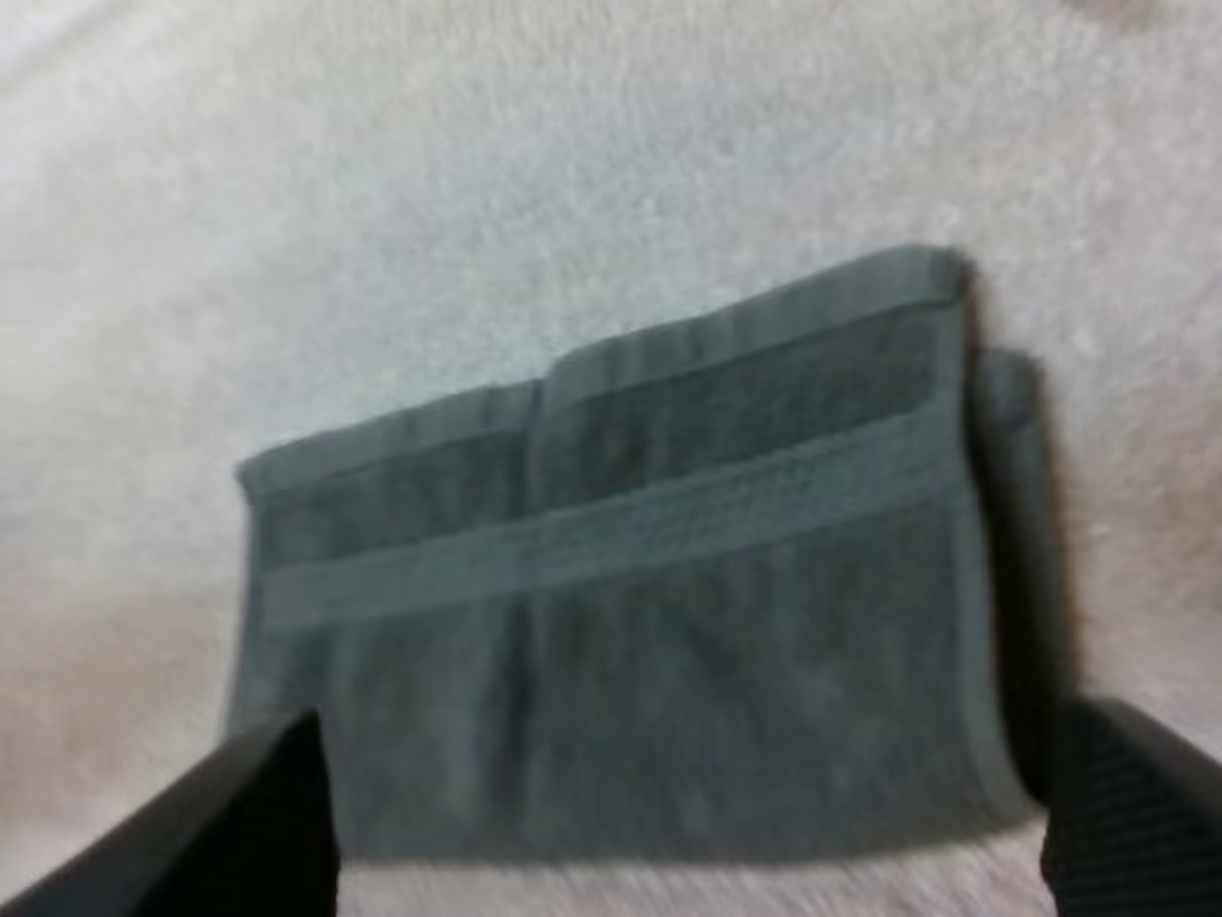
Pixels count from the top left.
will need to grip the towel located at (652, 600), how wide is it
17 cm
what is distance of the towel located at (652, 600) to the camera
37 cm
